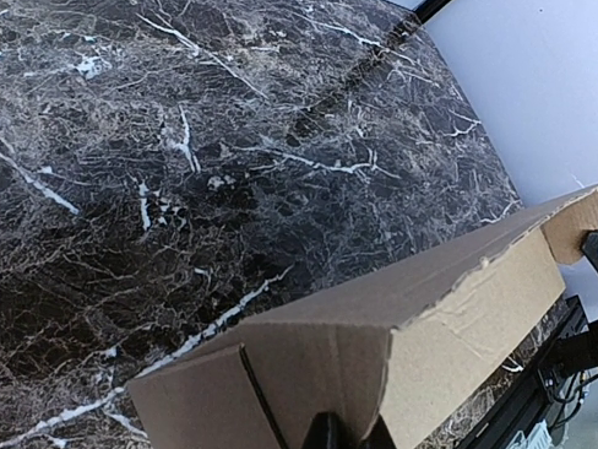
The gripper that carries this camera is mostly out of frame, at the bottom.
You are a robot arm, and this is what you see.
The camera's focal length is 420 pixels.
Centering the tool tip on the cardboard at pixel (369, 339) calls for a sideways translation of 0.3 cm to the right.
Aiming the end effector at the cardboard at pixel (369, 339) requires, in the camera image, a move up.
